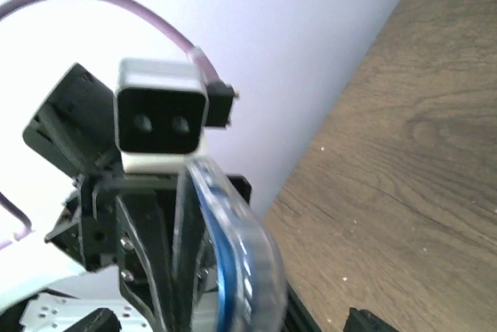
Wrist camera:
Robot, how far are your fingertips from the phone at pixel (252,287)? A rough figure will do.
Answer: The distance from the fingertips to the phone at pixel (252,287) is 3 centimeters.
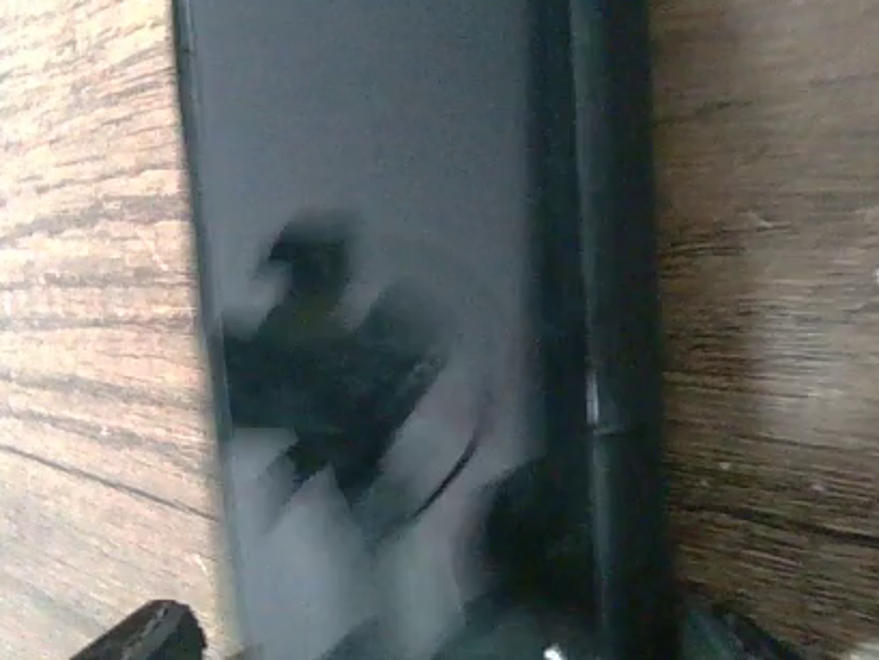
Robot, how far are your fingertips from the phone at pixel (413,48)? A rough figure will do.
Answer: The distance from the fingertips to the phone at pixel (413,48) is 7 centimeters.
